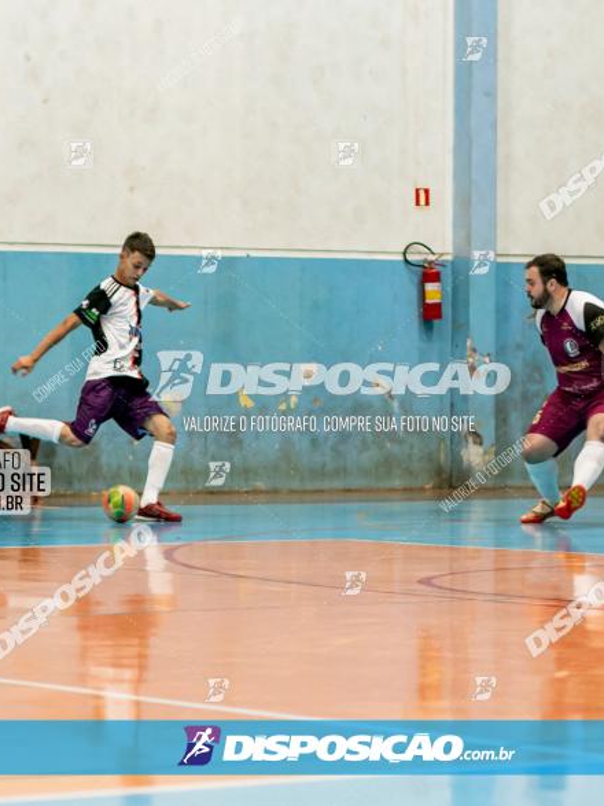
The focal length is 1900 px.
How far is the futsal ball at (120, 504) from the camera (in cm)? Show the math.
Edges: (120, 484), (120, 523)
Actual span ≈ 31.4 cm
Span in the image = 523 - 484 = 39 px
Depth = focal length × actual span / span in the image = 1900 × 31.4 / 39 = 1529.7 cm
